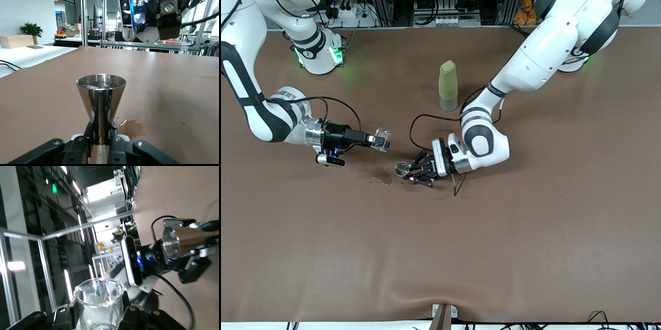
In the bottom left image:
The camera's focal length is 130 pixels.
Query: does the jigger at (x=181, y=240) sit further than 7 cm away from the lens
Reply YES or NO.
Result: YES
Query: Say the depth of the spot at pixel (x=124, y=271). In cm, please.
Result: 27.5 cm
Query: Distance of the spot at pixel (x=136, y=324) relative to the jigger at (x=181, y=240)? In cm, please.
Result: 12.9 cm
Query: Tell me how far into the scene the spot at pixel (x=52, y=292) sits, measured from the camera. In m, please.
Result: 1.540 m
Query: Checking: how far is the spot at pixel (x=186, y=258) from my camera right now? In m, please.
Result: 0.224 m
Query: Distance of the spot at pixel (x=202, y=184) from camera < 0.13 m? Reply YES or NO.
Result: NO
